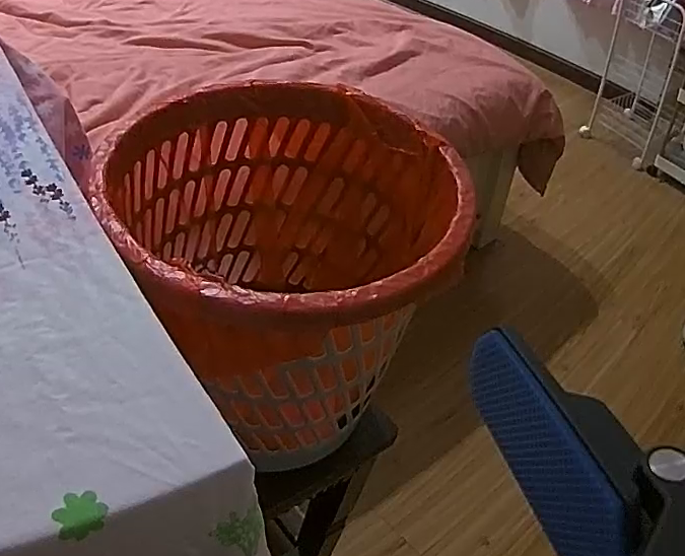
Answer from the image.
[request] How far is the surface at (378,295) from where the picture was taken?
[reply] 35.2 cm
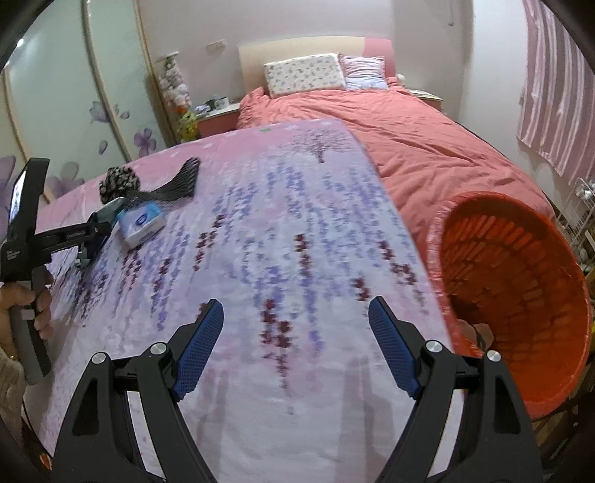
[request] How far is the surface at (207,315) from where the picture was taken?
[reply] 9.5 cm
